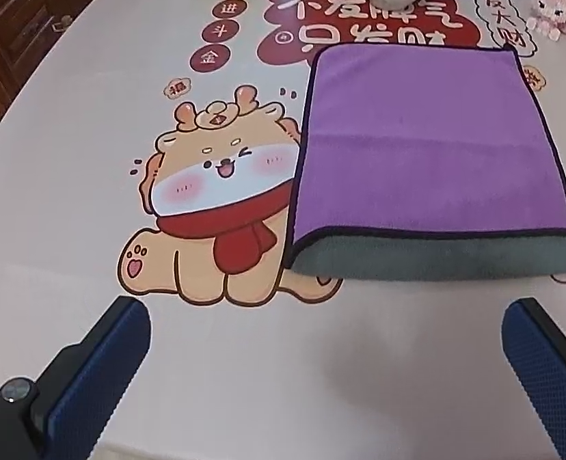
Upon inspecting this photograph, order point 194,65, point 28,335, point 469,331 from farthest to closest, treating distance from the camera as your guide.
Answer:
point 194,65 → point 28,335 → point 469,331

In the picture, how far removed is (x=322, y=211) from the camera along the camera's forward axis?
15.31 inches

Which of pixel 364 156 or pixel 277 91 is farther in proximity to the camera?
pixel 277 91

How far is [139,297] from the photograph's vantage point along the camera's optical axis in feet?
1.20

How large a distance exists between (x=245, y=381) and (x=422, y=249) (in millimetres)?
184

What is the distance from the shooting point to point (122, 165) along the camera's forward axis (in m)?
0.45

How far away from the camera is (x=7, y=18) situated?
1.17 metres

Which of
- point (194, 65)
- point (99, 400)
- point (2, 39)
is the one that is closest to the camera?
point (99, 400)

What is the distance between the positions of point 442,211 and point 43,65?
0.64m

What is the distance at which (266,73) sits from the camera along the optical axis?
506 mm

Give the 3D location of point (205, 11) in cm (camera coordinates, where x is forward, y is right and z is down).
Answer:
(60.5, -13.2, -34.7)

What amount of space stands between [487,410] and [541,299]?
11.5 cm

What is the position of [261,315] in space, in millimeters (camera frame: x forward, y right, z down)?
(349, -19, 72)

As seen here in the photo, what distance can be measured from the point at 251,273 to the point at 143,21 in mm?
490

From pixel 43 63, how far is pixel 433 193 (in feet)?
2.06

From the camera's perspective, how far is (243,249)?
382mm

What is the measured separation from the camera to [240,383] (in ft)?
1.05

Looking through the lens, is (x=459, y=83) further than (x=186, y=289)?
Yes

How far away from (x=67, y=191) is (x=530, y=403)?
1.659 feet

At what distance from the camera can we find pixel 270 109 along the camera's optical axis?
472 millimetres

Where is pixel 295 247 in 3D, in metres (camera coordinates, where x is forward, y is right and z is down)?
(0.347, 0.010, 0.014)

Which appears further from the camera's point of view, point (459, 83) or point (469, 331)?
point (459, 83)

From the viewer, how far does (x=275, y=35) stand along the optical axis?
0.55 m
